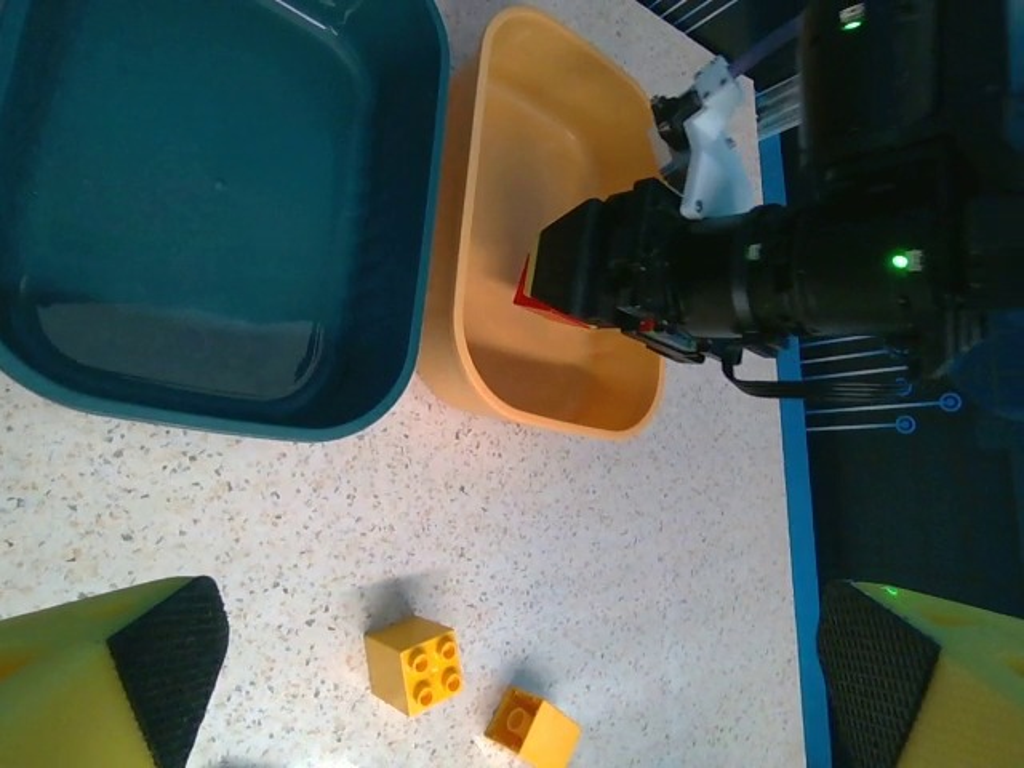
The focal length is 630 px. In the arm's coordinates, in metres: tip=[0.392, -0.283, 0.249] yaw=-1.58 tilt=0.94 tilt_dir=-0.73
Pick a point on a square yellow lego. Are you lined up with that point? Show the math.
Square yellow lego: at (413, 663)
Going straight down, the gripper lands at: (158, 531)
Offset right in the image ≈ 0.104 m
Offset up in the image ≈ -0.061 m
Image right, in the arm's axes = (cos(yaw), sin(yaw)) = (cos(-1.58), sin(-1.58)) = (-0.009, -1.000)
Image up, in the arm's axes = (-sin(yaw), cos(yaw)) = (1.000, -0.009)
Move = offset right × image right + offset up × image up = 0.104 × (-0.009, -1.000) + (-0.061) × (1.000, -0.009) = (-0.062, -0.103) m
Target = tip + move = (0.392, -0.283) + (-0.062, -0.103) = (0.330, -0.386) m
Length of the move = √((-0.062)² + (-0.103)²) = 0.120 m
Lined up (within 0.02 m)? 0.120 ≥ 0.02, so no
